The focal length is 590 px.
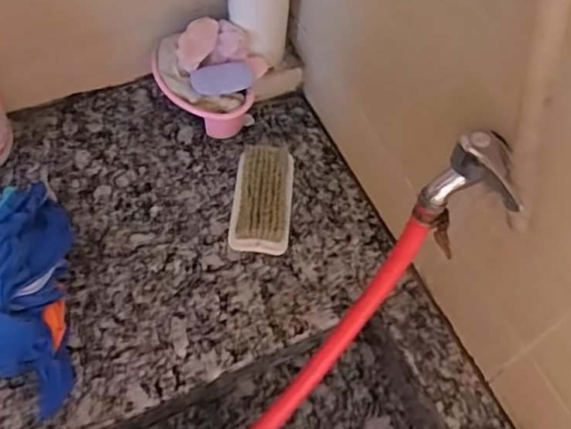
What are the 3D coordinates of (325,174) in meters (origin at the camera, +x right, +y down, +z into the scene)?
(0.050, -0.053, 0.745)

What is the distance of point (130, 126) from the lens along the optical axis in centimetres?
75.7

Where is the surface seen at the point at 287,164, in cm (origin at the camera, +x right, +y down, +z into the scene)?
(0.2, -6.4, 71.3)

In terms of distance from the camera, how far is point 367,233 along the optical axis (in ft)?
2.32

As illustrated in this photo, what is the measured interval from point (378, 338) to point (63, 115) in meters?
0.50

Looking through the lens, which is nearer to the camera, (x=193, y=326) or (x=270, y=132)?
(x=193, y=326)

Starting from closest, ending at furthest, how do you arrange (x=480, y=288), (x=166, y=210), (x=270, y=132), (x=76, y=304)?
1. (x=480, y=288)
2. (x=76, y=304)
3. (x=166, y=210)
4. (x=270, y=132)

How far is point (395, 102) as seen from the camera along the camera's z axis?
687 mm

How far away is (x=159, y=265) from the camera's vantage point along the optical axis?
66.6 centimetres

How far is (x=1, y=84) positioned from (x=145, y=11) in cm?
19.5

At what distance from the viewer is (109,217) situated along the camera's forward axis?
690 mm

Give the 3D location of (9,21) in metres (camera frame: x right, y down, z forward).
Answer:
(-0.313, -0.220, 0.638)

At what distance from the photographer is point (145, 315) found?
63.8 cm

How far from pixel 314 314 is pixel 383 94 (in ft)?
0.87

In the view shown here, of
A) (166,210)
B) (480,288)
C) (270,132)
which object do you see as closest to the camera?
(480,288)

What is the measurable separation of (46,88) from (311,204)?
1.195 feet

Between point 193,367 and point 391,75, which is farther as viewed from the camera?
point 391,75

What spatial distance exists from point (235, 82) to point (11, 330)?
1.164ft

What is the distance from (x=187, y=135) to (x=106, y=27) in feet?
0.56

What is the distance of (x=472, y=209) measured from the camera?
52.8 cm

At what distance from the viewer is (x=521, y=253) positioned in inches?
19.39

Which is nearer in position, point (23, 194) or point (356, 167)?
point (23, 194)

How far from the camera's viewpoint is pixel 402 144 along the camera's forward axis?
2.271ft
